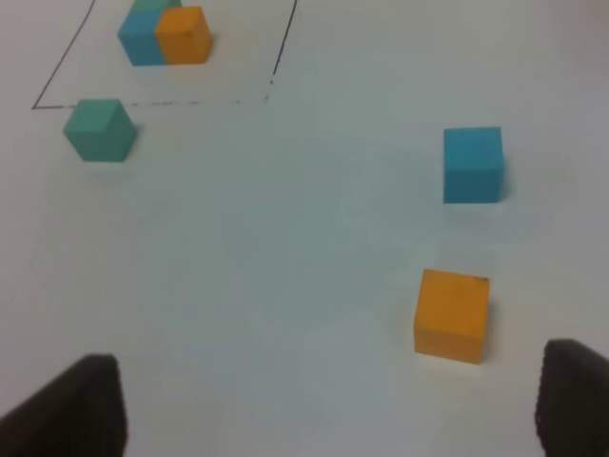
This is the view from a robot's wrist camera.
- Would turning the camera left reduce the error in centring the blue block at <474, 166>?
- No.
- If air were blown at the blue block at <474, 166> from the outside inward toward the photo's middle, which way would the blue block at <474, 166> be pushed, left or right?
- Left.
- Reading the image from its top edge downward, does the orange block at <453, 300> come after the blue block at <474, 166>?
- Yes.
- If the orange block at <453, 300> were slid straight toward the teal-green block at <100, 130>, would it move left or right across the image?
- Left.
